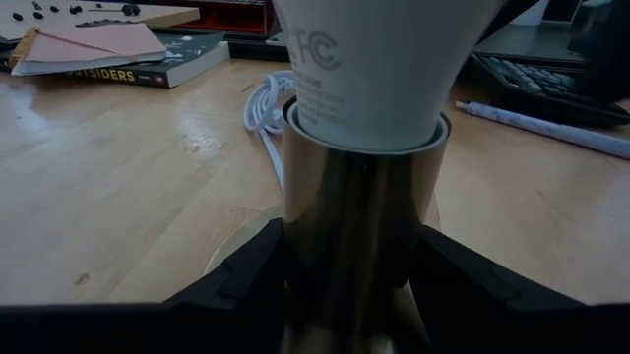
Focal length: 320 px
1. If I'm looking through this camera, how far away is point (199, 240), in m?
0.143 m
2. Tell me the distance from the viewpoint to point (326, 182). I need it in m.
0.071 m
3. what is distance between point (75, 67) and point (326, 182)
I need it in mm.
341 mm
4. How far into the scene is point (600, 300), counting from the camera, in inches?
4.9 in
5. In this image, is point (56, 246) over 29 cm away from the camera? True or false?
false
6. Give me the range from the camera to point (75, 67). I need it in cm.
29.8 cm
